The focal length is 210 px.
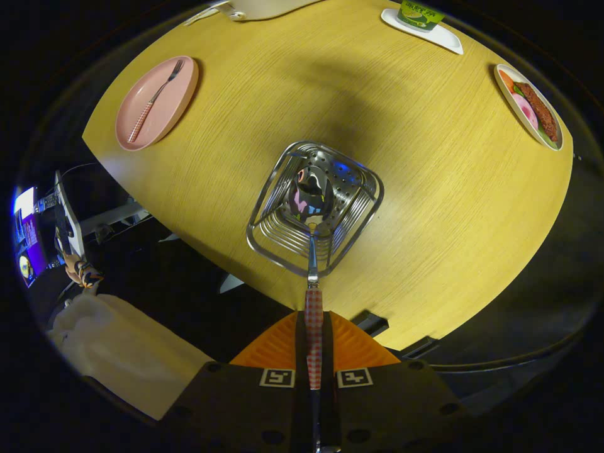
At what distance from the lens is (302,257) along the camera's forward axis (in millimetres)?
266

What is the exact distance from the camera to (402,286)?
0.255 m

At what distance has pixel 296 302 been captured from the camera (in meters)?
0.295

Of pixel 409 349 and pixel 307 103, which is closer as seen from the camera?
pixel 307 103

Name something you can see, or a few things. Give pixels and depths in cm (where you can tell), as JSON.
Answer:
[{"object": "wire cutlery holder", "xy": [270, 195]}, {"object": "pink plate", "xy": [176, 104], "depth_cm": 21.1}, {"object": "yellow wooden table", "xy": [443, 189], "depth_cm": 20.2}, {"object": "green cup", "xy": [419, 16]}, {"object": "spoon", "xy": [313, 251]}, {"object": "lit screen", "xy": [28, 233]}]

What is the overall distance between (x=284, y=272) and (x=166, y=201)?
225mm

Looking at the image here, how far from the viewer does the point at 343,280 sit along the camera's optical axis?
0.267 m

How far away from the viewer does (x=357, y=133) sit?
20.2 cm

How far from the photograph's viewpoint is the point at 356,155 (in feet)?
0.694

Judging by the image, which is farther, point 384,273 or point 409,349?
point 409,349

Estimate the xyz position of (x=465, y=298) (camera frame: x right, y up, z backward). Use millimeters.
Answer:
(274, -137, -245)

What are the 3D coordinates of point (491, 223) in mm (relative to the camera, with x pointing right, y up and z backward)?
(266, 10, -199)

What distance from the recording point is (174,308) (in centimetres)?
23.9

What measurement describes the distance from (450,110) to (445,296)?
1.022 feet

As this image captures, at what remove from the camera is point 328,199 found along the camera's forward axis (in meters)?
0.178

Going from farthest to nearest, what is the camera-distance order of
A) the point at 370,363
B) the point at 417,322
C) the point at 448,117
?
the point at 417,322
the point at 448,117
the point at 370,363

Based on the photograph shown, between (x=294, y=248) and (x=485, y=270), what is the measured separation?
30.5cm

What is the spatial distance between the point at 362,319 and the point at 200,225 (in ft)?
0.960
